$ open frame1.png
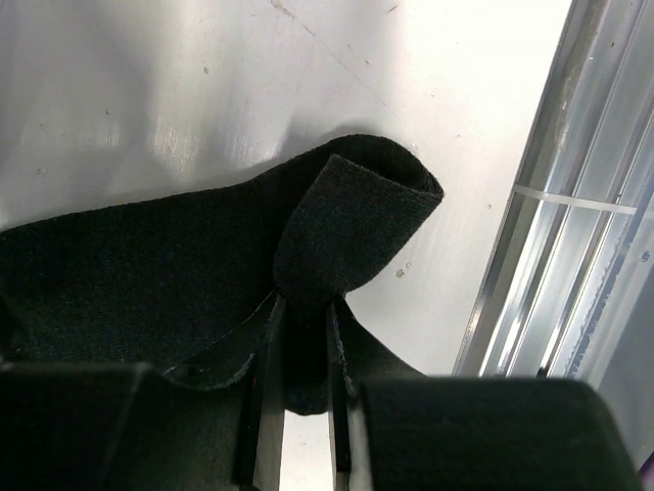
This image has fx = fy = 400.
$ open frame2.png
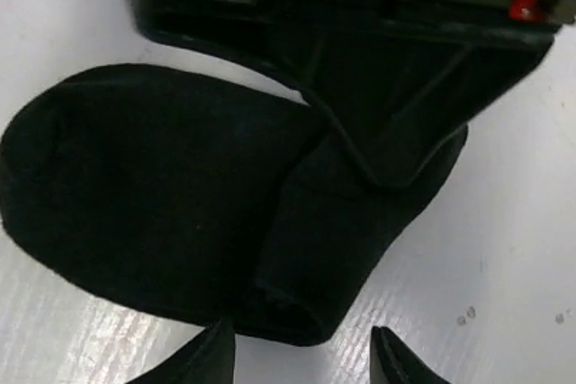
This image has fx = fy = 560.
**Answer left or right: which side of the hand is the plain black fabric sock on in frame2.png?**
left

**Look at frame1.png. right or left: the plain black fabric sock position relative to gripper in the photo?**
left

